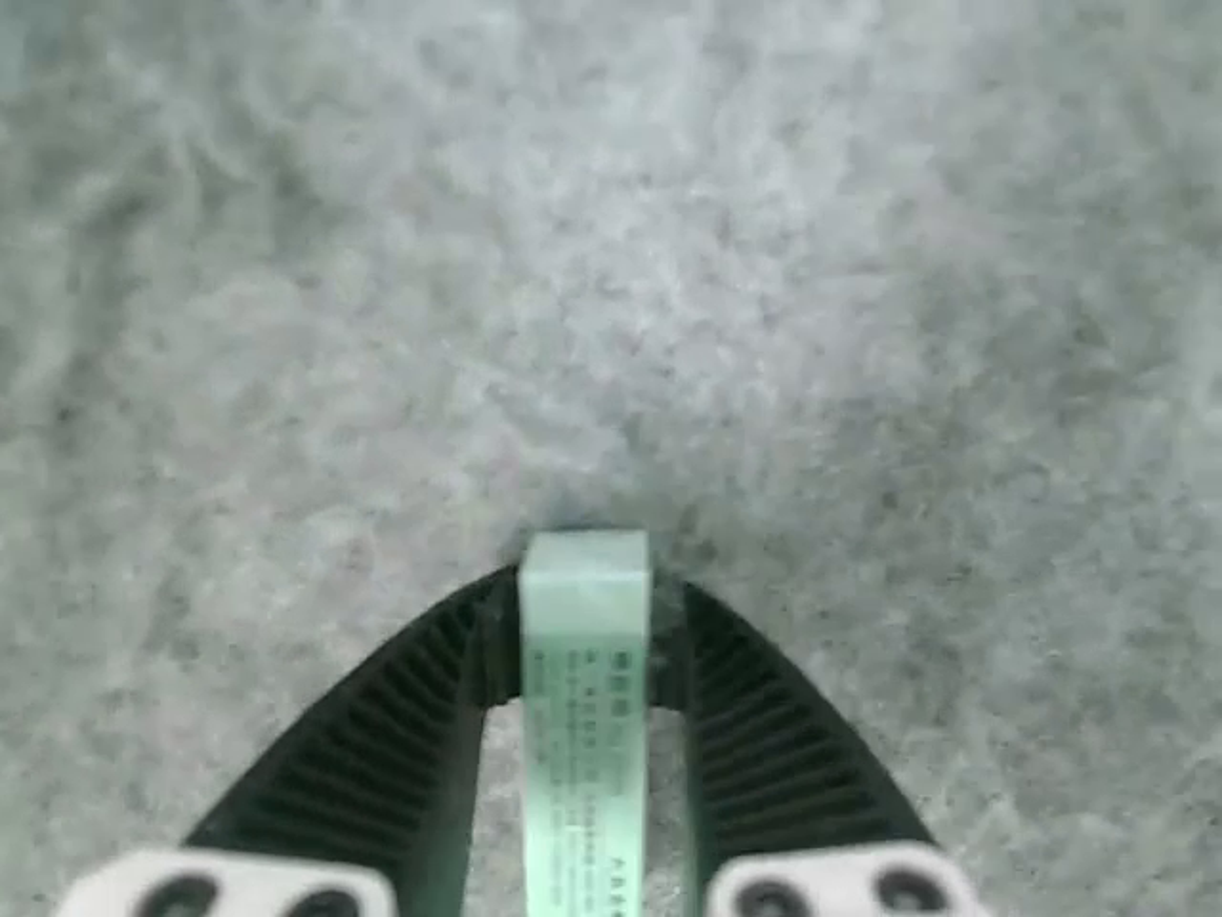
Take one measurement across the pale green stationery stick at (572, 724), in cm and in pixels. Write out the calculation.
True span ≈ 1.6 cm
Endpoints: (524, 724), (646, 724)
Span in the image = 646 − 524 = 122 px
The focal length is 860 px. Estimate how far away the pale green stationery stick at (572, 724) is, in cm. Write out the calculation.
Distance from the camera = focal length × true span / span in the image = 860 × 1.6 / 122 = 11.3 cm
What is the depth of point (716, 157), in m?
0.110
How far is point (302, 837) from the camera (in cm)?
8.0
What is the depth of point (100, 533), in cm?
12.0
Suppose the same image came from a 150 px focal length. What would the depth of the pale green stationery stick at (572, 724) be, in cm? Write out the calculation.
Distance from the camera = focal length × true span / span in the image = 150 × 1.6 / 122 = 2.0 cm
